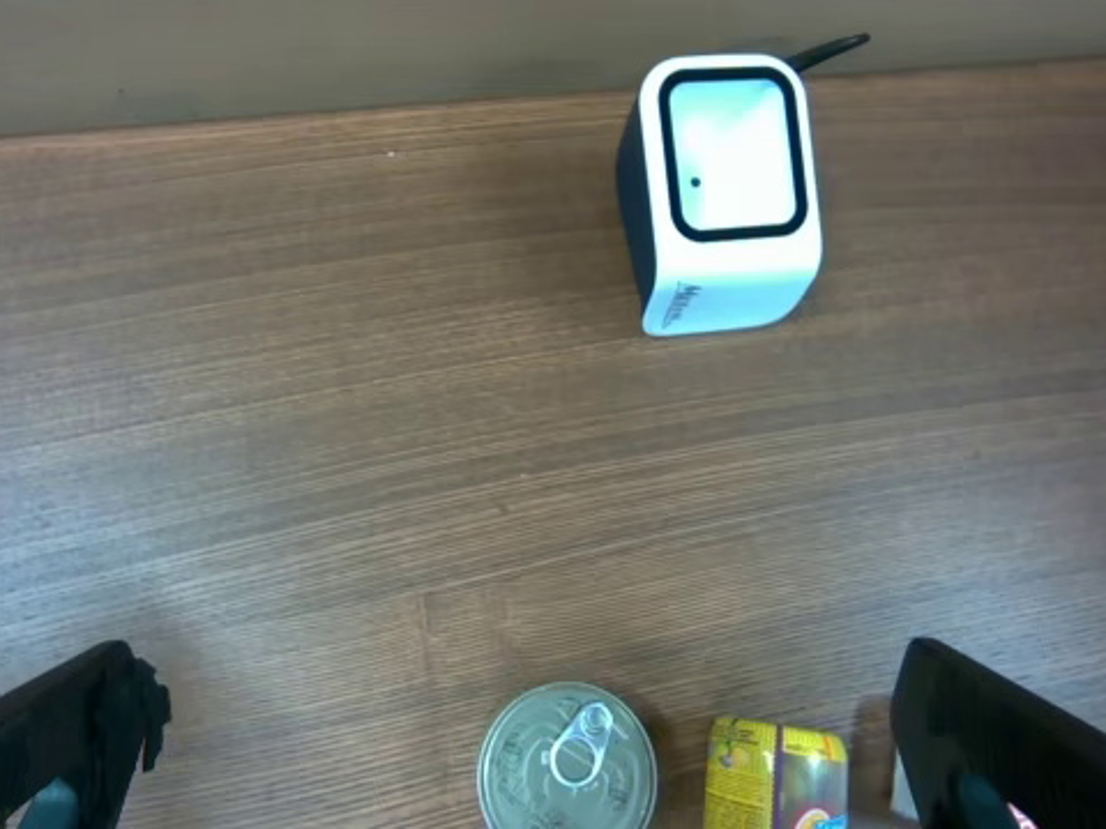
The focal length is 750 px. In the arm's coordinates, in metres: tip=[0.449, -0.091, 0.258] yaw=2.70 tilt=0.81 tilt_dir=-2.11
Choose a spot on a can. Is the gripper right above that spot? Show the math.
Can: at (570, 772)
Spot straight below the gripper: (460, 682)
Gap right in the image: about 0.045 m
Gap up in the image: about -0.035 m
Image right, in the arm's axes = (cos(yaw), sin(yaw)) = (cos(2.70), sin(2.70)) = (-0.904, 0.427)
Image up, in the arm's axes = (-sin(yaw), cos(yaw)) = (-0.427, -0.904)
Move = gap right * image right + gap up * image up = 0.045 * (-0.904, 0.427) + (-0.035) * (-0.427, -0.904) = (-0.026, 0.051) m
Goal = tip + move = (0.449, -0.091) + (-0.026, 0.051) = (0.423, -0.040) m
Distance to move = sqrt((-0.026)^2 + 0.051^2) = 0.057 m
Lined up (within 0.02 m)? 0.057 >= 0.02, so no
